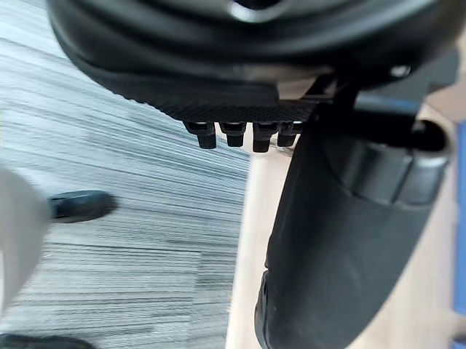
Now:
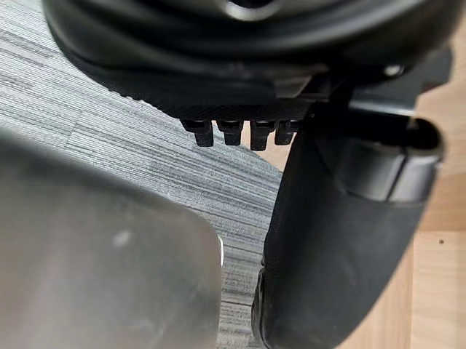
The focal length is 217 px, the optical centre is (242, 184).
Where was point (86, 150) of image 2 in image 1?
[19, 126]
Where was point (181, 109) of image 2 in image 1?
on the gripper
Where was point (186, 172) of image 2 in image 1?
[123, 141]
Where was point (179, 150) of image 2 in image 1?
[113, 120]
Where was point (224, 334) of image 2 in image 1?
[174, 276]
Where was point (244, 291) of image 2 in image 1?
[190, 241]
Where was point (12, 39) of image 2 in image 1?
out of view
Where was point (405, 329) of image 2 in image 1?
hidden
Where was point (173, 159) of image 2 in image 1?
[108, 129]
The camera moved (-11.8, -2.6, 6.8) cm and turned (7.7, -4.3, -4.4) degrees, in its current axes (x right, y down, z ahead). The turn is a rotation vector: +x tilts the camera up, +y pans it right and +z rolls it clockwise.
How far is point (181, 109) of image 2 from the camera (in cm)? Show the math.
Same point in image 1: it moves with the camera, so can't triangulate
Depth ≈ 7.2 cm
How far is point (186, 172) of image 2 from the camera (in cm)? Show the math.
Same point in image 1: (123, 141)
Lens distortion: small
With the camera's turn undone = (123, 141) rotated by (-7.7, 4.3, 4.4) degrees = (148, 164)
Shift in x = 148 − 186 = -38 px
Pixels from centre = 148 − 242 = -94 px
Depth = (focal length × move right − pixels from centre × move ahead) / shift = (217 × (-11.8) − (-94) × 6.8) / (-38) = (-2560.6 − (-639.2)) / (-38) = -1921.4 / (-38) = 50.6 cm
